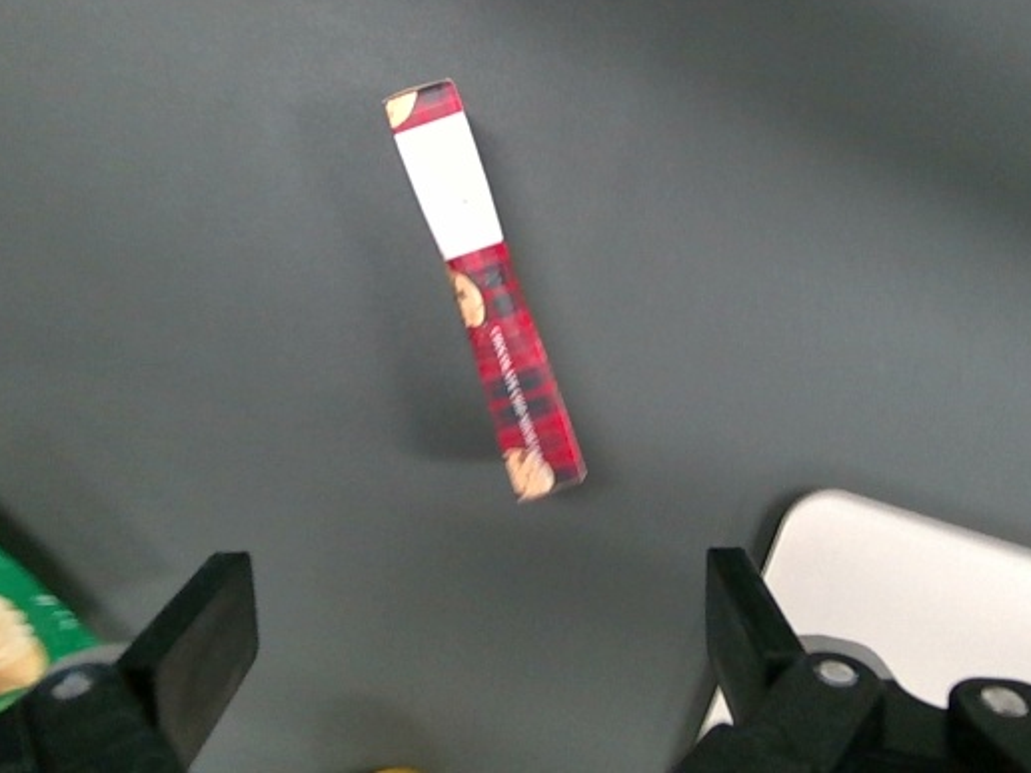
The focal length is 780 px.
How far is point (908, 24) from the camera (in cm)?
51.1
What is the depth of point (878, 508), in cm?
54.6
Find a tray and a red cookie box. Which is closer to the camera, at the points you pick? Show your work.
Tray: at (968, 594), depth ≈ 55.7 cm
Red cookie box: at (484, 288), depth ≈ 42.5 cm
Comparison: 42.5 < 55.7
Answer: red cookie box
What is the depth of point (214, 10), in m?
0.479
